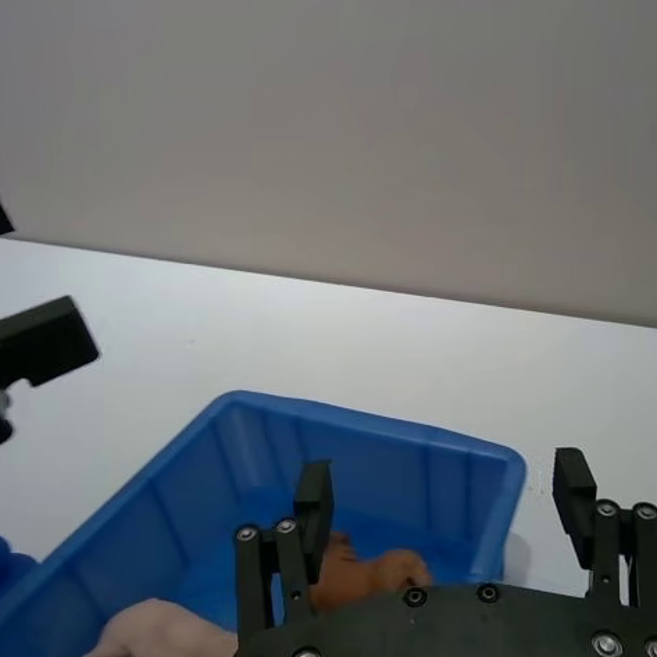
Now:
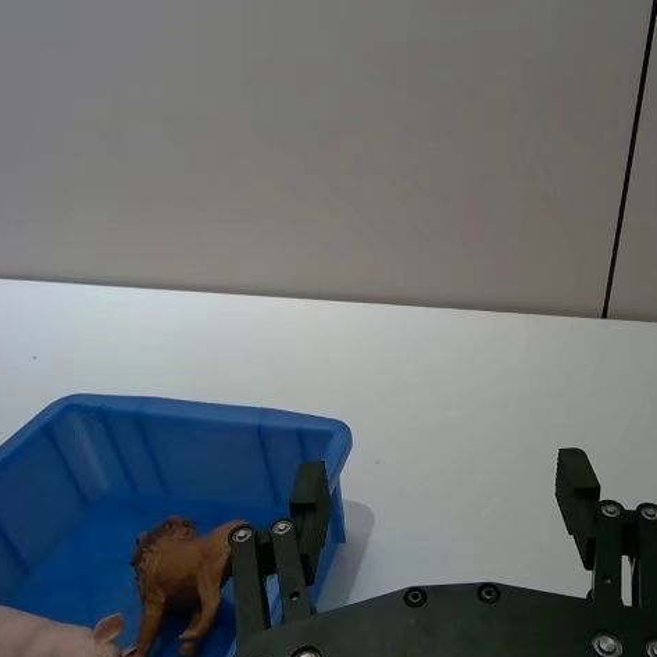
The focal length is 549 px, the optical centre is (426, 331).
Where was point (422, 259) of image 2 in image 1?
[573, 266]
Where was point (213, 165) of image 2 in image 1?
[363, 158]
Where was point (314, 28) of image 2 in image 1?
[486, 17]
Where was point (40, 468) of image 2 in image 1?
[205, 463]
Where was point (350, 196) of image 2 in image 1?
[502, 196]
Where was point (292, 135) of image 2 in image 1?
[448, 130]
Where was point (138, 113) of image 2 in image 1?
[295, 103]
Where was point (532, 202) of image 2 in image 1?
out of view
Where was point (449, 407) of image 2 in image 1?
[605, 435]
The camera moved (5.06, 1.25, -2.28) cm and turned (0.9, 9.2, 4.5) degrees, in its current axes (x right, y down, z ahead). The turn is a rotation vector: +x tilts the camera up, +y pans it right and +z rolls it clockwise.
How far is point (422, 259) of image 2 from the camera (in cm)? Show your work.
In image 1: (573, 266)
Lens distortion: small
Corrected for the turn = (573, 266) rotated by (-0.9, -9.2, -4.5) degrees = (477, 269)
Parallax in x = 477 - 422 = 55 px
Pixels from centre = 477 - 426 = 51 px
Depth = (focal length * move right - pixels from centre * move ahead) / parallax = (549 * 5.06 - 51 * (-2.28)) / 55 = (2777.94 - (-116.28)) / 55 = 2894.22 / 55 = 52.6 cm
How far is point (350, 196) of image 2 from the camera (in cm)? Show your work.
In image 1: (502, 196)
Lens distortion: small
Corrected for the turn = (502, 196) rotated by (-0.9, -9.2, -4.5) degrees = (403, 204)
Parallax in x = 403 - 350 = 53 px
Pixels from centre = 403 - 426 = -23 px
Depth = (focal length * move right - pixels from centre * move ahead) / parallax = (549 * 5.06 - (-23) * (-2.28)) / 53 = (2777.94 - 52.44) / 53 = 2725.5 / 53 = 51.4 cm
